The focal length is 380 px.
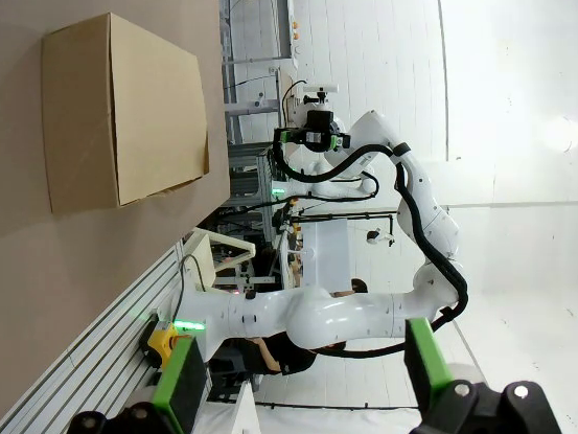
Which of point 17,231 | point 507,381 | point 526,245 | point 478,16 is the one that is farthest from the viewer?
point 526,245

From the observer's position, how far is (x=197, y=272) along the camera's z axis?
109.3cm

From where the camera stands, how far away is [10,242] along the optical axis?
0.26 m

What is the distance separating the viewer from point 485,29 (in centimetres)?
359.3

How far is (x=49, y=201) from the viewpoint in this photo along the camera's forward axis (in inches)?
12.45

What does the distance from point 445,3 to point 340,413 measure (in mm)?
4358

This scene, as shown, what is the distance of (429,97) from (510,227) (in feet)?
6.40

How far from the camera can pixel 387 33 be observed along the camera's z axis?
12.339 ft

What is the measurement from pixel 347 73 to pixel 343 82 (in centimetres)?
10.6

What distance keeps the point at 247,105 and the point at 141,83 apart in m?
2.23

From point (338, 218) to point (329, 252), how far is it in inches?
13.10

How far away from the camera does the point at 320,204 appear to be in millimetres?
3276

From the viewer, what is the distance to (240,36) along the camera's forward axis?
369.6 cm

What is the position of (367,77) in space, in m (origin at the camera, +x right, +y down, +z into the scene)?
(0.857, -1.538, 3.928)

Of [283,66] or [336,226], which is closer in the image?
[336,226]

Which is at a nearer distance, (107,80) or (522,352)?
(107,80)

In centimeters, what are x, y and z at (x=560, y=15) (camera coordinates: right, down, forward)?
(332.0, -252.7, 332.3)

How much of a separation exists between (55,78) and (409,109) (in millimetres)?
4149

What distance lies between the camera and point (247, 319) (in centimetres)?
86.6

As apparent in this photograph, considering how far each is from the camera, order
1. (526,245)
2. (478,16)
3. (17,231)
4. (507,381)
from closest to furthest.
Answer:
(17,231) → (507,381) → (478,16) → (526,245)

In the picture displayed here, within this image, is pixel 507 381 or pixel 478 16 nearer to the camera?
pixel 507 381

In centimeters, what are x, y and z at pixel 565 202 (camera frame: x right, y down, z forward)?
(363.0, -22.1, 404.1)

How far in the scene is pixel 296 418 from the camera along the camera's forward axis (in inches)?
113.70
